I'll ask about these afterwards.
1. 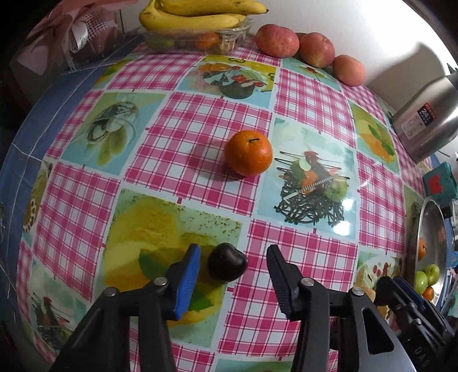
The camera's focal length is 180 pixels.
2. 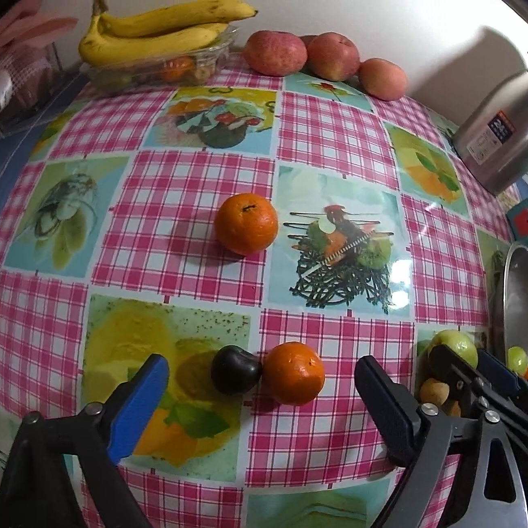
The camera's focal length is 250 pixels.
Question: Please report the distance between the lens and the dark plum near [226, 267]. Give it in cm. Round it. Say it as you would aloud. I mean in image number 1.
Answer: Eleven centimetres.

